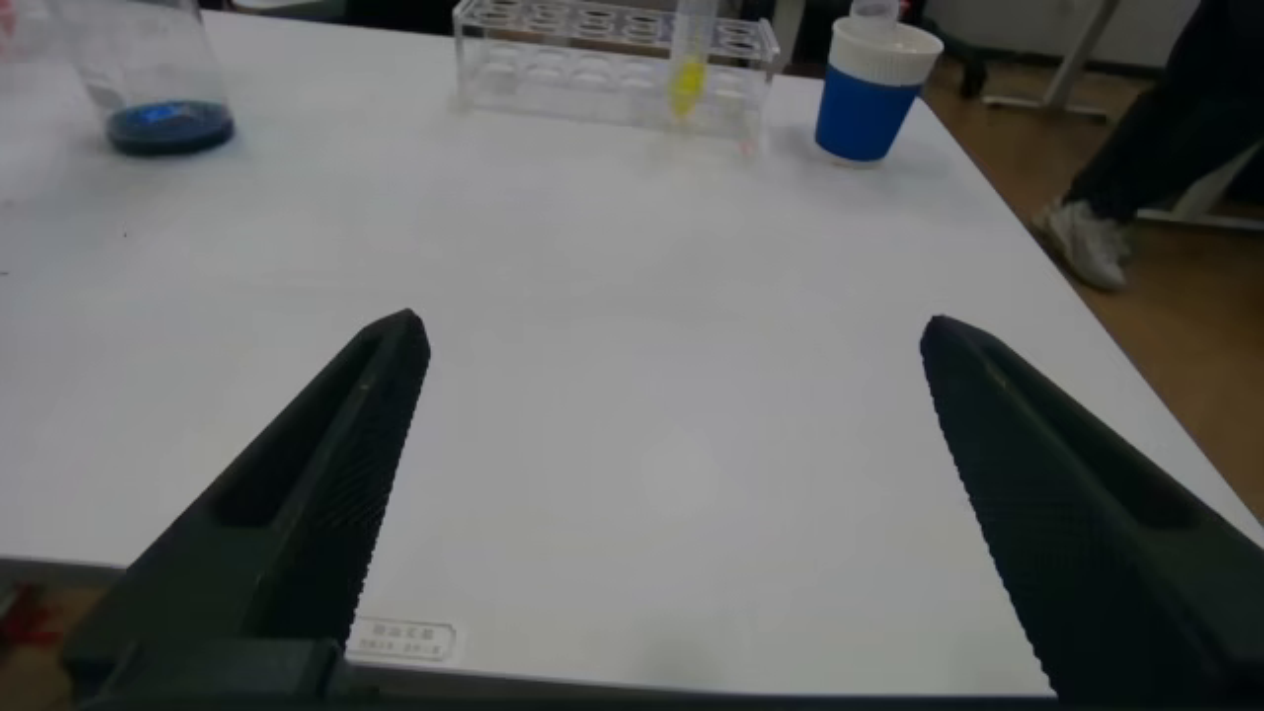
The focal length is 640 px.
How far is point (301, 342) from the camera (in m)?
0.30
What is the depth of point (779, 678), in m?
0.21
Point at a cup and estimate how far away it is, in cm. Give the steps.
Position in the image: (879, 66)
Endpoints: (825, 85), (913, 100)
Size in pixels = sqrt((913 - 825)^2 + (100 - 85)^2) = 89 px
Real size: about 6.3 cm
Distance = focal length * real size / size in pixels = 640 * 6.3 / 89 = 45.3 cm
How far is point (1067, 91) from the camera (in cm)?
266.1
